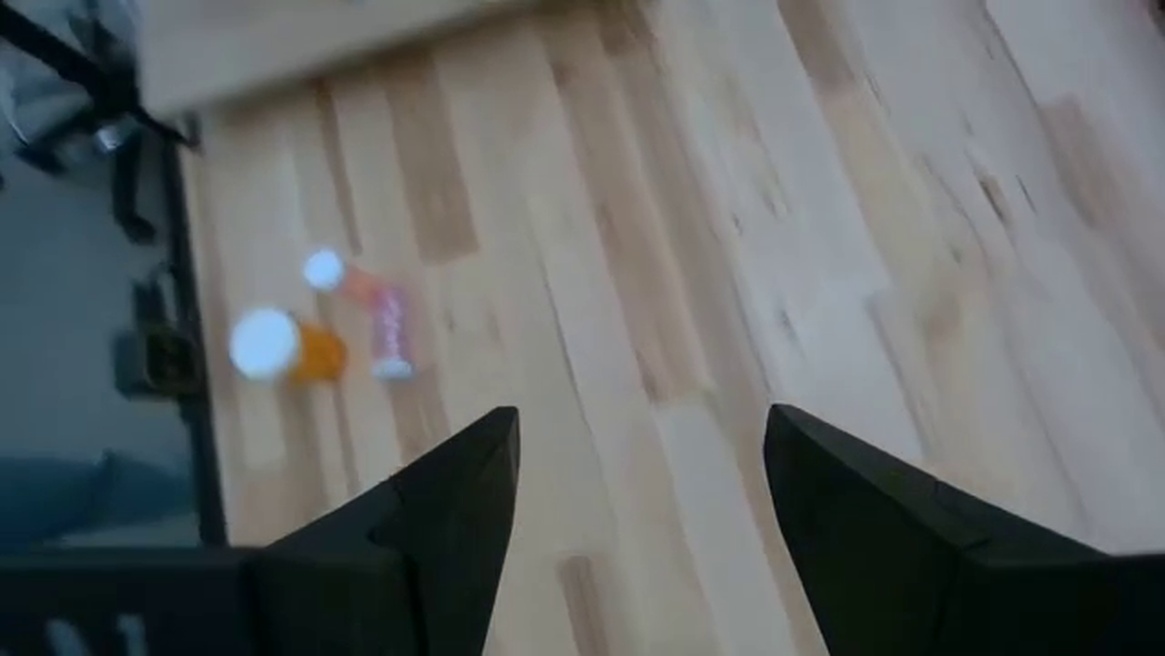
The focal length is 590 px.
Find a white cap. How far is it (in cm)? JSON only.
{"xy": [264, 336], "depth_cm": 37.4}
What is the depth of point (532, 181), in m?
0.438
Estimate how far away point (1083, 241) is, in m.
0.371
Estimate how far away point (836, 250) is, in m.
0.394
